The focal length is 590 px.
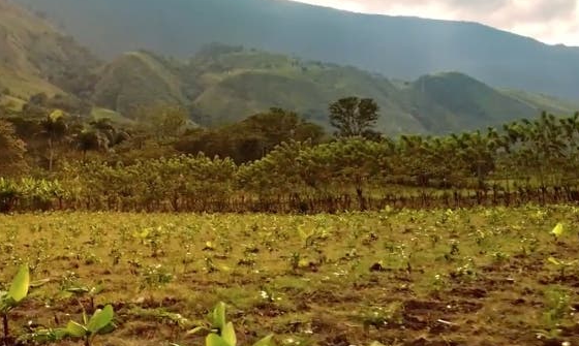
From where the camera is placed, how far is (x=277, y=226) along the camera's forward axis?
26.3 metres

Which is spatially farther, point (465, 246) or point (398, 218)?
point (398, 218)

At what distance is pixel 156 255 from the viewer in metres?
17.6

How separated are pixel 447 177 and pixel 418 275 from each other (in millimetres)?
38746

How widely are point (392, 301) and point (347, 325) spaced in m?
1.92

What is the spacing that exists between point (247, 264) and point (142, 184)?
34289 millimetres

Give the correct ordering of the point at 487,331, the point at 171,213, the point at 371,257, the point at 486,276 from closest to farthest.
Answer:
the point at 487,331
the point at 486,276
the point at 371,257
the point at 171,213

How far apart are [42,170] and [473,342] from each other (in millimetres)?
68623

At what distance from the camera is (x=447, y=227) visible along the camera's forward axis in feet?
77.1

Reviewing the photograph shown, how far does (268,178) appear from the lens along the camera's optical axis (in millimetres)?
48496

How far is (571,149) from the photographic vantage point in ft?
144

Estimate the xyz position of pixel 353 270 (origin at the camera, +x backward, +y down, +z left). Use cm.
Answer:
(-1424, 232, -152)

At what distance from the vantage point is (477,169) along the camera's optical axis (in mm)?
50991

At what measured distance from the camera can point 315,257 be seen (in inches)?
655

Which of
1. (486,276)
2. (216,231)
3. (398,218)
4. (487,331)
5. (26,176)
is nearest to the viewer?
(487,331)

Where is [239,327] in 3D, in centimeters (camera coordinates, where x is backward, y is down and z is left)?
(-938, 244, 79)

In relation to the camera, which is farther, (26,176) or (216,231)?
(26,176)

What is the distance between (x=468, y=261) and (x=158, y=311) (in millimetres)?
8135

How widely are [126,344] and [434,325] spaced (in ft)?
15.2

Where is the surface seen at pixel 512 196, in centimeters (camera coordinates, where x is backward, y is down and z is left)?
(-4903, 194, -1833)

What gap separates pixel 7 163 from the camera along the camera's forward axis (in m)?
67.5

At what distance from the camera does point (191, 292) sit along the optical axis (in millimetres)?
12065

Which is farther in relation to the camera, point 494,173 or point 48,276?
point 494,173
